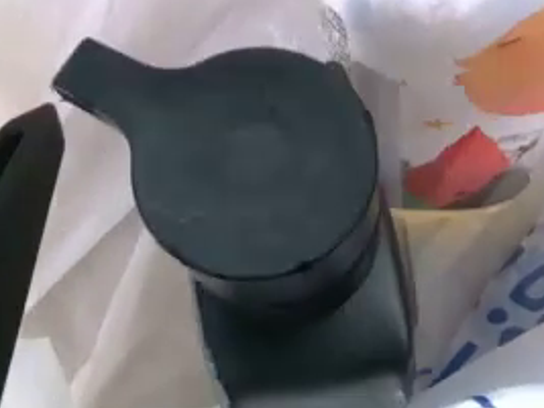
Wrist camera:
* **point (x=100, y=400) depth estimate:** 189 millimetres
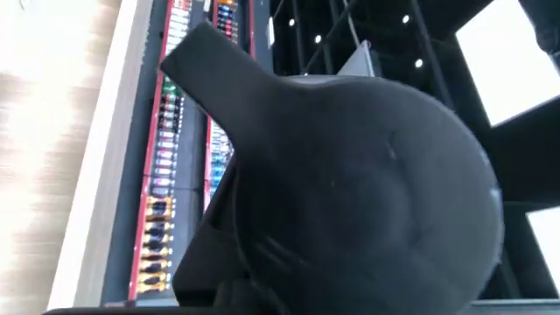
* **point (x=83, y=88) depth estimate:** 619 millimetres
